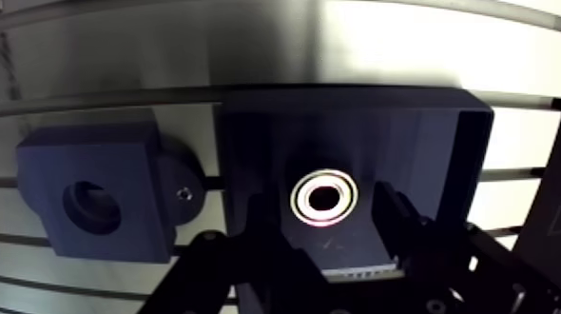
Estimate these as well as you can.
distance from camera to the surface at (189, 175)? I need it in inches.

7.1 inches.

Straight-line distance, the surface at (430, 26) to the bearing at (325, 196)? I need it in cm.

10.0 centimetres.

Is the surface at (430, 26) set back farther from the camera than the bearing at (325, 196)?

No.

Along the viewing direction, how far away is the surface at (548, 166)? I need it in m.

0.204 metres.

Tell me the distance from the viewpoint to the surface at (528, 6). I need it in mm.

152 millimetres.

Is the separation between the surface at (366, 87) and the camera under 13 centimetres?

No.

